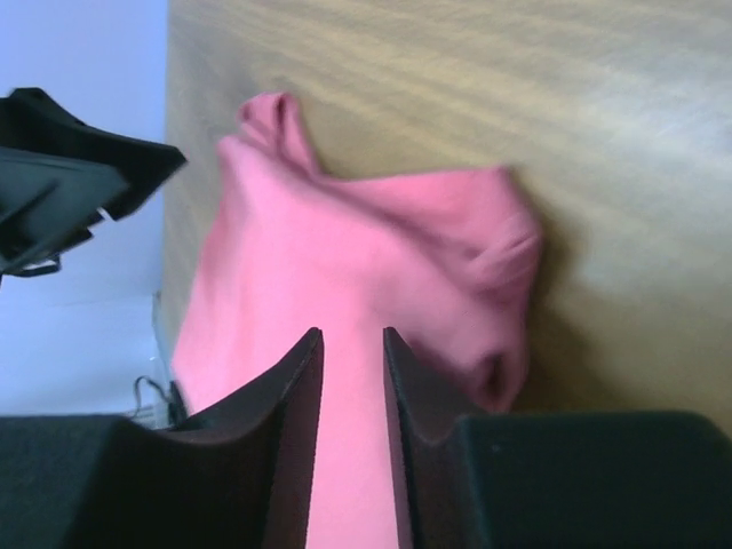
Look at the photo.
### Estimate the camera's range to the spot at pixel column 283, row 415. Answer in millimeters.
Around 83 millimeters.

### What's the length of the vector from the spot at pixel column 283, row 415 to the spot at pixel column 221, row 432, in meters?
Around 0.017 meters.

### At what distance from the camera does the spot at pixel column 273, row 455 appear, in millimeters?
Around 76 millimeters.

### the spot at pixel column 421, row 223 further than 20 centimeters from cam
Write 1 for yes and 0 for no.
0

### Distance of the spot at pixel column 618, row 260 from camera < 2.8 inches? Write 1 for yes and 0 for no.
0

